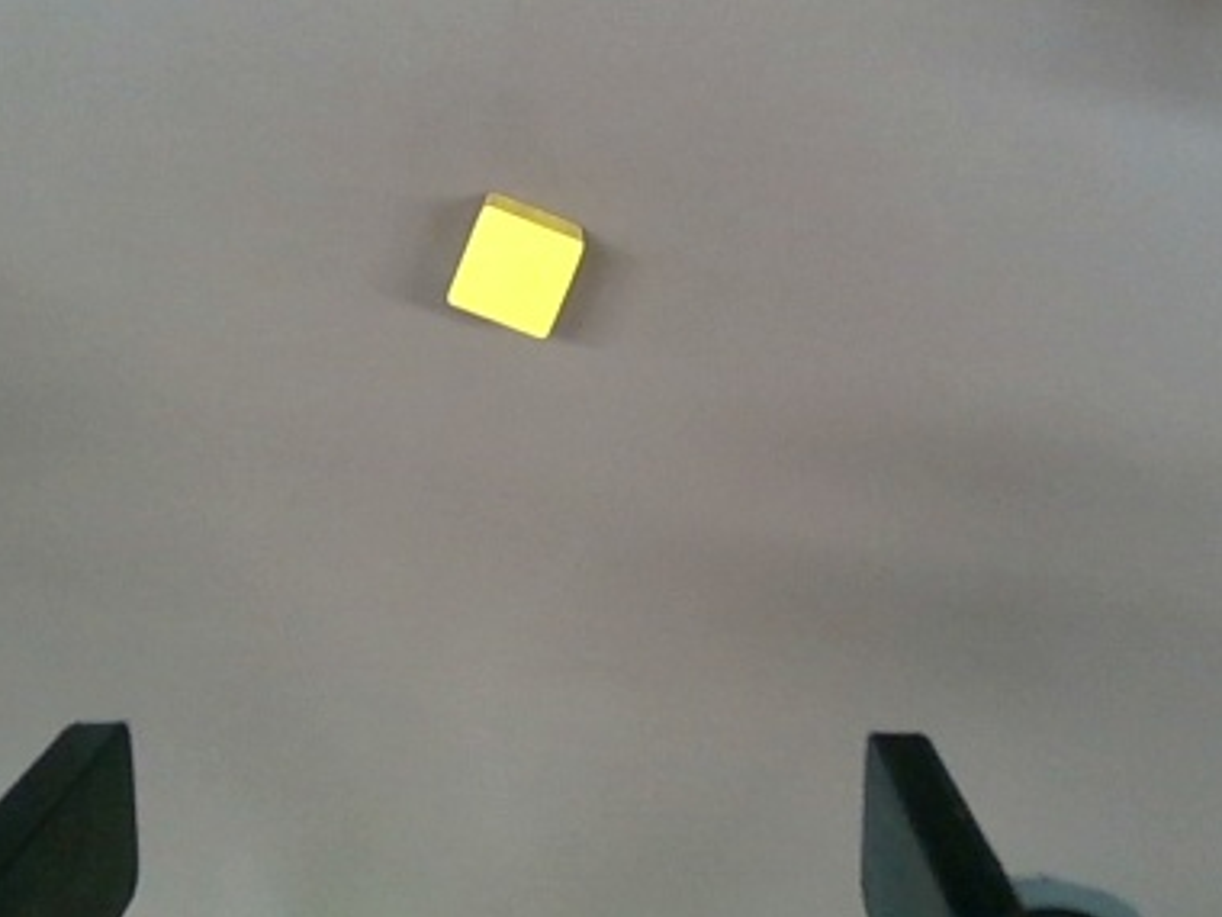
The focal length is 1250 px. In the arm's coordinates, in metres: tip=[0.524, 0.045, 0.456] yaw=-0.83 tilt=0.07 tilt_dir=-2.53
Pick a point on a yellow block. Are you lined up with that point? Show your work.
Yellow block: at (516, 271)
Spot straight below the gripper: (568, 276)
Offset right in the image ≈ -0.024 m
Offset up in the image ≈ 0.002 m
Image right, in the arm's axes = (cos(yaw), sin(yaw)) = (cos(-0.83), sin(-0.83)) = (0.675, -0.738)
Image up, in the arm's axes = (-sin(yaw), cos(yaw)) = (0.738, 0.675)
Move = offset right · image right + offset up · image up = -0.024 · (0.675, -0.738) + 0.002 · (0.738, 0.675) = (-0.015, 0.019) m
Goal = tip + move = (0.524, 0.045) + (-0.015, 0.019) = (0.509, 0.064) m
Length of the move = √((-0.015)² + 0.019²) = 0.024 m
Lined up (within 0.02 m)? 0.024 ≥ 0.02, so no
